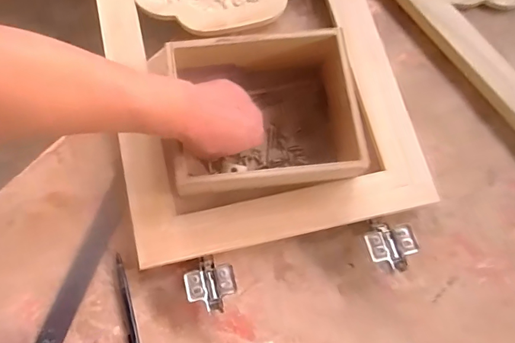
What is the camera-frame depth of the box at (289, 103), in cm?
53.9
